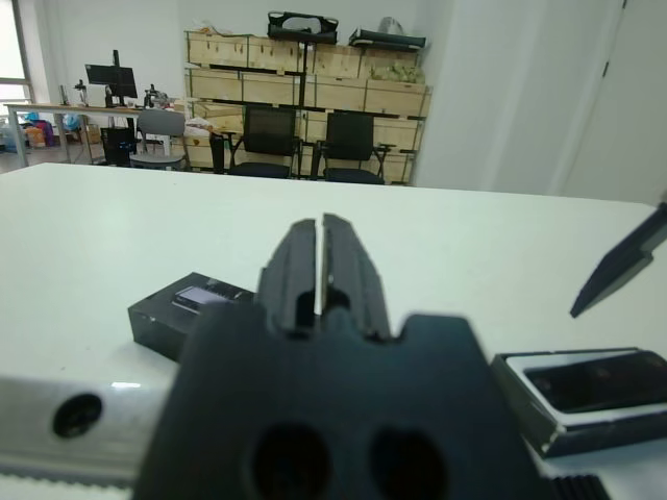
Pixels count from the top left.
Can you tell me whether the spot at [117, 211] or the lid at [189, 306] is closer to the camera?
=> lid at [189, 306]
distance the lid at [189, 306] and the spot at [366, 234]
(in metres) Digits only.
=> 0.27
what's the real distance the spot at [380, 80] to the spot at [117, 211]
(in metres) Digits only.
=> 2.85
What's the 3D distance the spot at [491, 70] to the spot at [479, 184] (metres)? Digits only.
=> 0.86
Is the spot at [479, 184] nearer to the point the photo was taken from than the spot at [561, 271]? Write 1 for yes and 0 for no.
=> 0
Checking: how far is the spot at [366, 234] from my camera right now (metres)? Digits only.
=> 0.41
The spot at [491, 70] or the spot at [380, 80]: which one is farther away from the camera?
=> spot at [380, 80]
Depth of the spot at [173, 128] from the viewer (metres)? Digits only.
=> 2.57
